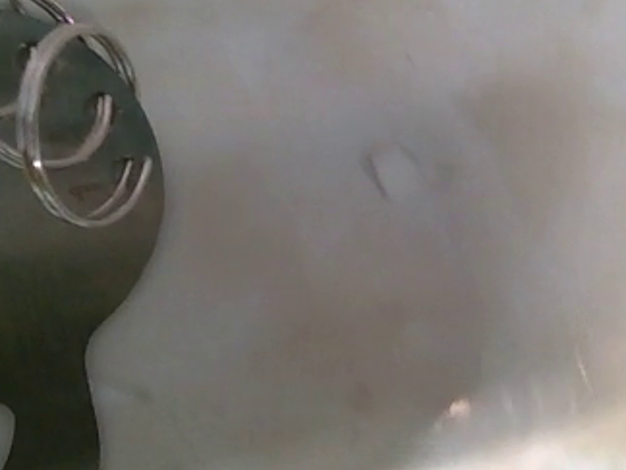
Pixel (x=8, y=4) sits 0.091 m from the camera.
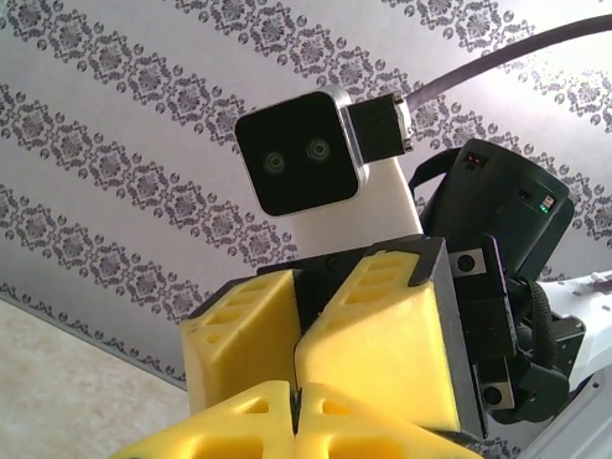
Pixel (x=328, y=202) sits 0.187 m from the camera.
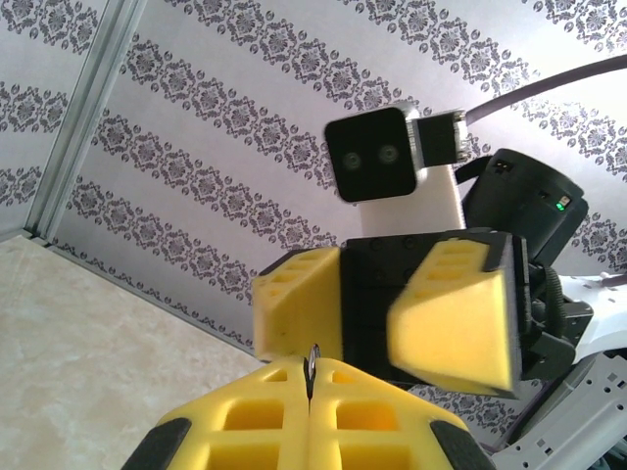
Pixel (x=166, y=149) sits 0.673 m from the camera.
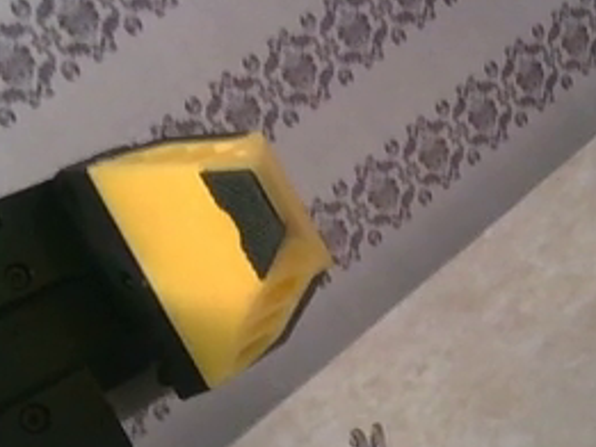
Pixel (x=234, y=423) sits 0.787 m from the camera.
